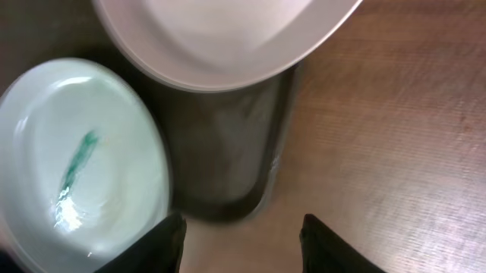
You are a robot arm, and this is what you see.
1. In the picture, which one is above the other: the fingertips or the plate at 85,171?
The plate at 85,171
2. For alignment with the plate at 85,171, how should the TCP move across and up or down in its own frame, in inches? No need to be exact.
Left 6 inches, down 2 inches
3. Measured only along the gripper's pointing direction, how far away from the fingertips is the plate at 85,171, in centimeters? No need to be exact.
12 centimeters
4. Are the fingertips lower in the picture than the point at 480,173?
Yes
